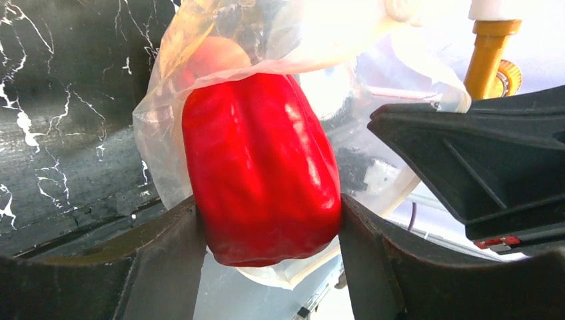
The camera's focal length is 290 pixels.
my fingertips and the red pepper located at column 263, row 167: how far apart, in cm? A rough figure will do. 4 centimeters
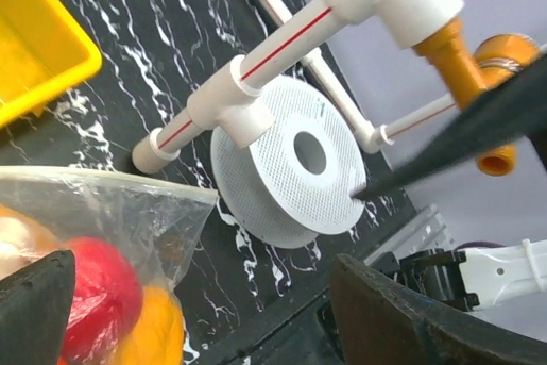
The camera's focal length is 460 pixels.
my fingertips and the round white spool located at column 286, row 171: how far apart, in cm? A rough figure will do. 37 centimeters
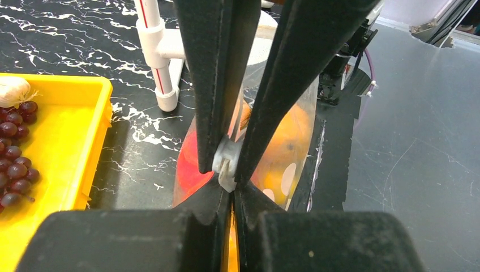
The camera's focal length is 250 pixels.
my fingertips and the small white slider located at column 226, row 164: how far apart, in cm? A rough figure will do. 6 centimeters
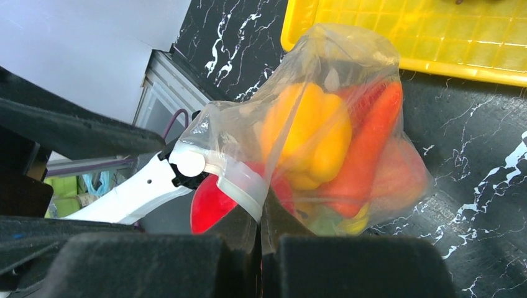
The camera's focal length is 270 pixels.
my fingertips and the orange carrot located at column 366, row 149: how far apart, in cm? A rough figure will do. 10 centimeters
